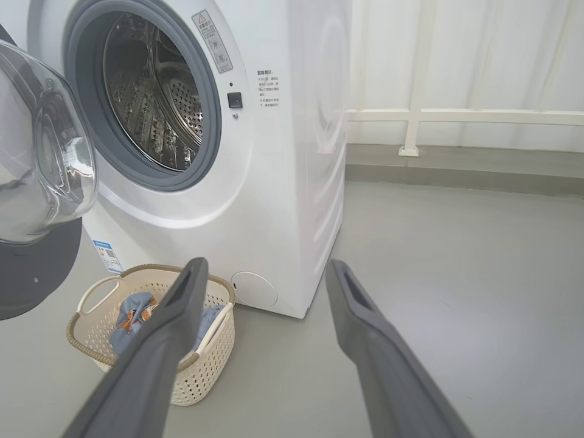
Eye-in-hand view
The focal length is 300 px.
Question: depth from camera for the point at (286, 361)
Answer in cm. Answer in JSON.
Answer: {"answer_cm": 56.8}

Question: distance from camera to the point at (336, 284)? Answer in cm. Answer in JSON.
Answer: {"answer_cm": 9.8}

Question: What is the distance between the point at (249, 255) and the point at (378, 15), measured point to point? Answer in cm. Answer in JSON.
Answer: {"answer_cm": 106.8}

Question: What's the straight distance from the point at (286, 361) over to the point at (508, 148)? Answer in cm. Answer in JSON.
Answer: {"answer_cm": 126.8}

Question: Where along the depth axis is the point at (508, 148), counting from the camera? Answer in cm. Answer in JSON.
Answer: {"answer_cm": 129.9}

